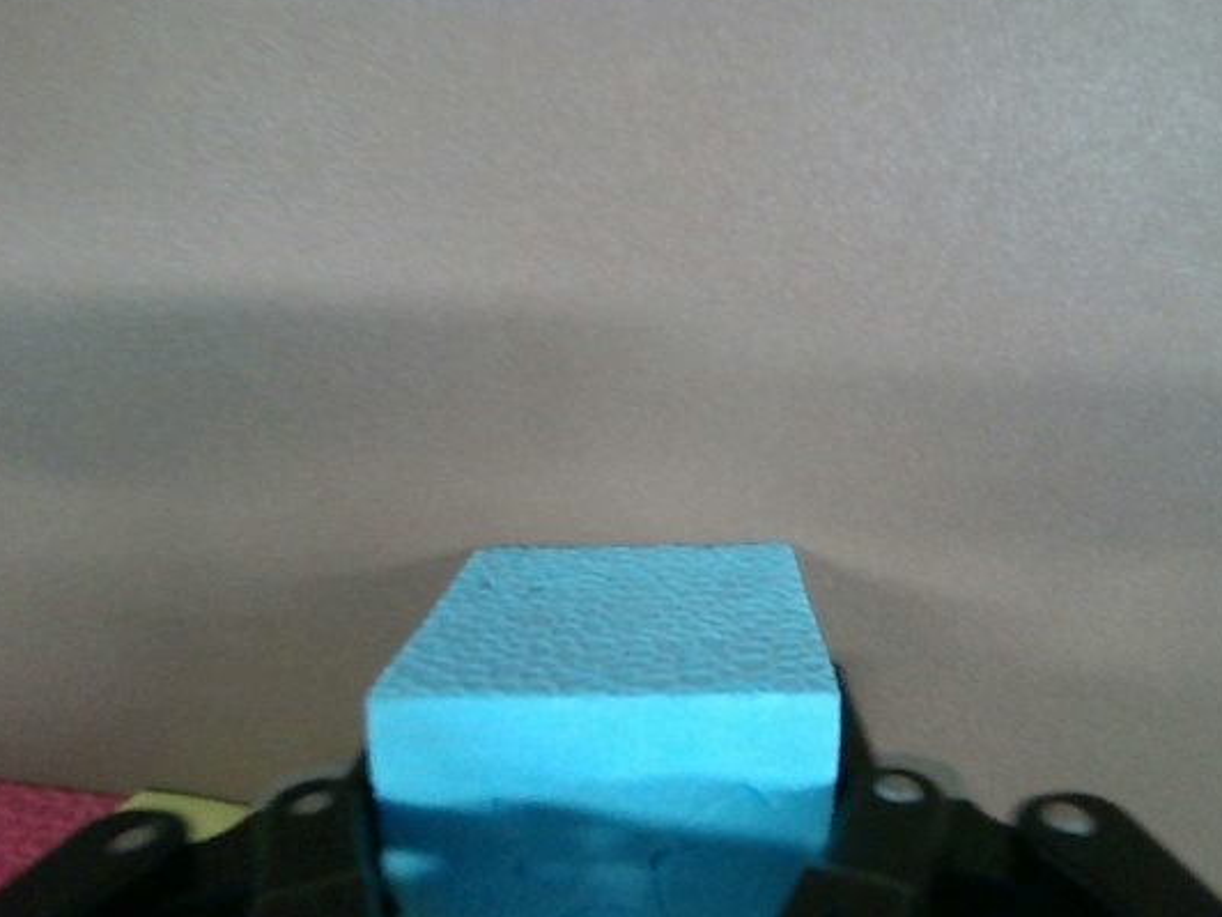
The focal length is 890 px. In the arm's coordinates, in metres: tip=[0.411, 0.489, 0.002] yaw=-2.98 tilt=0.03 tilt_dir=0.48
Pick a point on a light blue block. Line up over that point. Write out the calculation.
Light blue block: at (605, 725)
Where the gripper would land: (631, 697)
Offset right in the picture ≈ 0.001 m
Offset up in the picture ≈ 0.023 m, ignoring height (the point only appears below the landing spot because of the viewpoint)
Picture right, in the arm's axes = (cos(yaw), sin(yaw)) = (cos(-2.98), sin(-2.98)) = (-0.987, -0.161)
Picture up, in the arm's axes = (-sin(yaw), cos(yaw)) = (0.161, -0.987)
Move = offset right * picture right + offset up * picture up = 0.001 * (-0.987, -0.161) + 0.023 * (0.161, -0.987) = (0.003, -0.023) m
Goal = tip + move = (0.411, 0.489) + (0.003, -0.023) = (0.414, 0.466) m
Length of the move = sqrt(0.003^2 + (-0.023)^2) = 0.023 m
Lined up before the move (within 0.02 m)? 0.023 >= 0.02, so no
